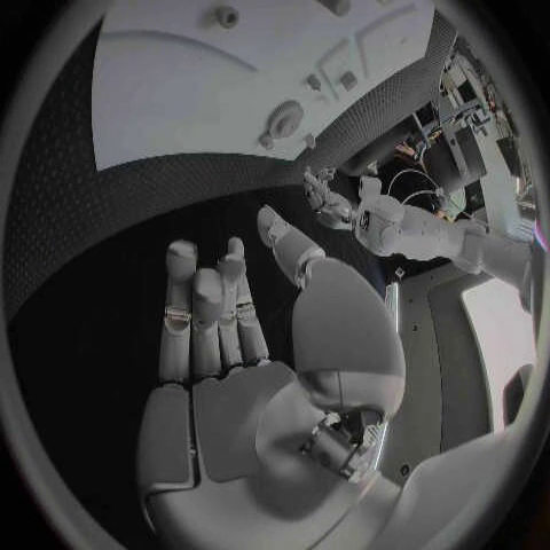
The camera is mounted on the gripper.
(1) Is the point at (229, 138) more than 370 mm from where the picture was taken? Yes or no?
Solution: No
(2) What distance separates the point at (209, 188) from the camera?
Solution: Depth: 265 mm.
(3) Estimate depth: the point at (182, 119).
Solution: Depth: 112 mm.
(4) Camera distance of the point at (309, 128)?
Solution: Around 259 mm.
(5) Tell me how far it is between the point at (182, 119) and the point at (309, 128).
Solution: roughly 252 mm
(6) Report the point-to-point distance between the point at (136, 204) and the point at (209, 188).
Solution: The distance is about 137 mm.
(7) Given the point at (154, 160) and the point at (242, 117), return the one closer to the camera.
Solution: Should be the point at (154, 160).
